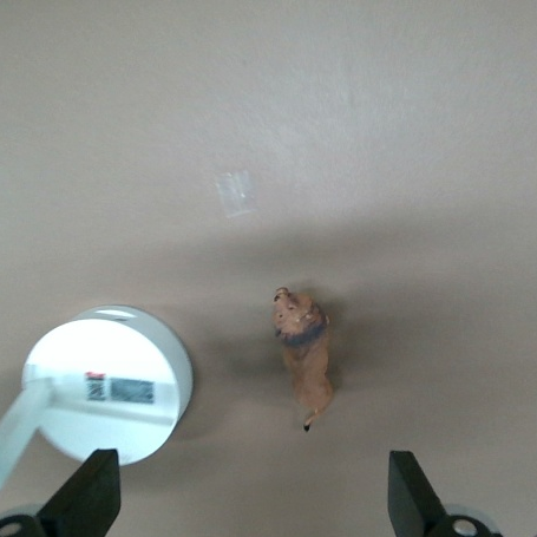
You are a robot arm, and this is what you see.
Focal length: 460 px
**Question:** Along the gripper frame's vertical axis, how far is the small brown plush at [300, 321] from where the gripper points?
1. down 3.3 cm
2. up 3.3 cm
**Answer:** 2. up 3.3 cm

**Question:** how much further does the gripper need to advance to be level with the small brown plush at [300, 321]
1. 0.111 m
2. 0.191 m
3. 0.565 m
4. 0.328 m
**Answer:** 1. 0.111 m

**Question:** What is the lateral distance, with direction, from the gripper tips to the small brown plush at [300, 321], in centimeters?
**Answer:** right 1.9 cm

